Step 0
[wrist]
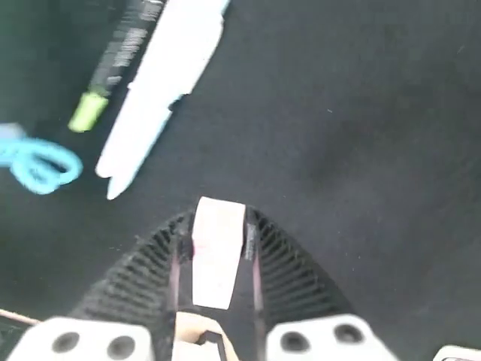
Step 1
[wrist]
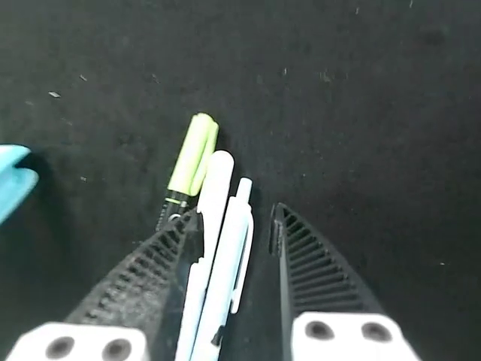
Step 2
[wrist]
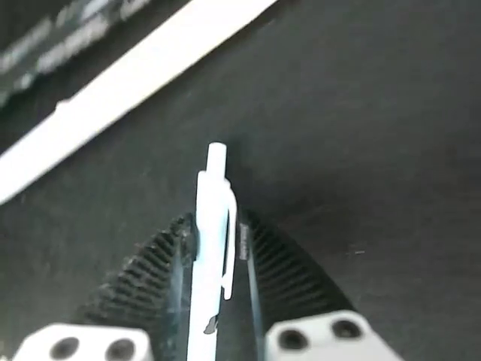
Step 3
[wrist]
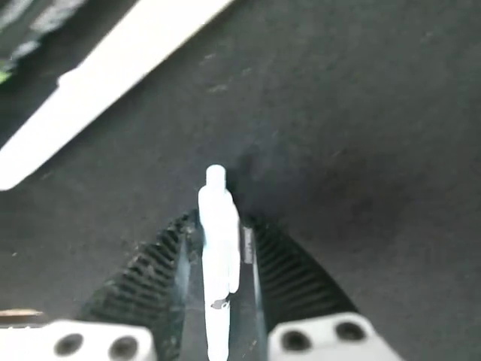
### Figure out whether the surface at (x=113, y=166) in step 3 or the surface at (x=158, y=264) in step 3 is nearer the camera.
surface at (x=158, y=264) in step 3

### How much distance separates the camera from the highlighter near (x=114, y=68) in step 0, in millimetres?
202

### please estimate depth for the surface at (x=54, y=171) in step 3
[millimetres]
133

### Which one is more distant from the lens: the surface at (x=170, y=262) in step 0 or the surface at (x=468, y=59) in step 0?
surface at (x=468, y=59) in step 0

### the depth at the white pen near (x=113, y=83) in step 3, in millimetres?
106

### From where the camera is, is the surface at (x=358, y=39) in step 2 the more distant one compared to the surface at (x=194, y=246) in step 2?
No

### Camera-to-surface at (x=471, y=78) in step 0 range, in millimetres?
201

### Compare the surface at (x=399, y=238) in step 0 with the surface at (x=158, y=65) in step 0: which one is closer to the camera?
surface at (x=158, y=65) in step 0

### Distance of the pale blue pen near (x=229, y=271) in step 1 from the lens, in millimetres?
155

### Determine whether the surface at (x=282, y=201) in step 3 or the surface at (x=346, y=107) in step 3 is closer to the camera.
surface at (x=346, y=107) in step 3

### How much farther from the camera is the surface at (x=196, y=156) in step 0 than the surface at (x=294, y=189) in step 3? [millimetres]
109

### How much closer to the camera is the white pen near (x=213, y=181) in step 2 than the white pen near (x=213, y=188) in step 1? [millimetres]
41

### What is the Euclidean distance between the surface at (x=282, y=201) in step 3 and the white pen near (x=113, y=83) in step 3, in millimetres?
68

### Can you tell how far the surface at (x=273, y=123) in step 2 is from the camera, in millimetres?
116

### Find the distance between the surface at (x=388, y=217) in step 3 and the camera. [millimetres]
118

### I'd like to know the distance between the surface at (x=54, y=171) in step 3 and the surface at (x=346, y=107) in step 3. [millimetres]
109

